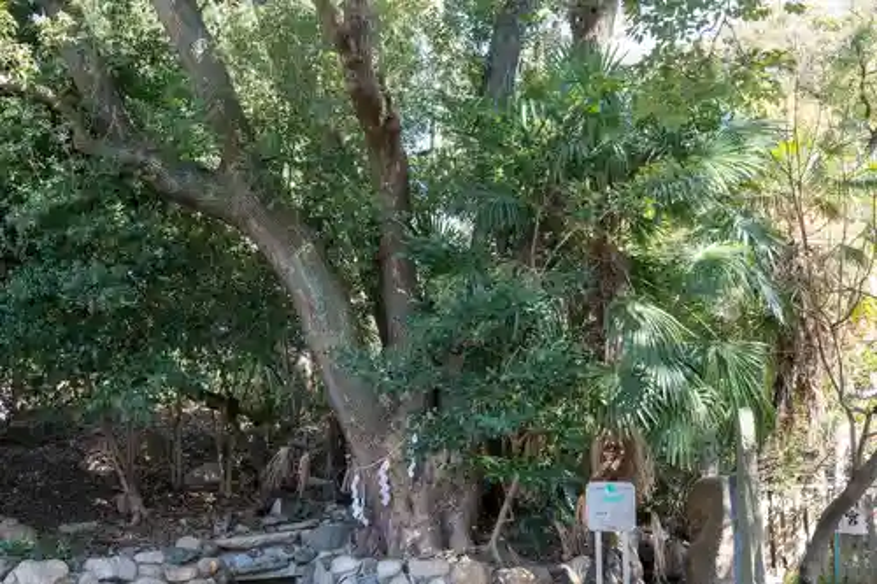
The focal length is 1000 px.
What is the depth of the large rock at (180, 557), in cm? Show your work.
Opposite edges: (165, 555), (200, 555)
True size ≈ 34.4 cm
Size in the image = 200 - 165 = 35 px
Distance from the camera = focal length * true size / size in the image = 1000 * 34.4 / 35 = 982.9 cm
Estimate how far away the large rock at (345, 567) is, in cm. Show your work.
Opposite edges: (330, 565), (359, 565)
True size ≈ 26.7 cm
Size in the image = 359 - 330 = 29 px
Distance from the camera = focal length * true size / size in the image = 1000 * 26.7 / 29 = 920.7 cm
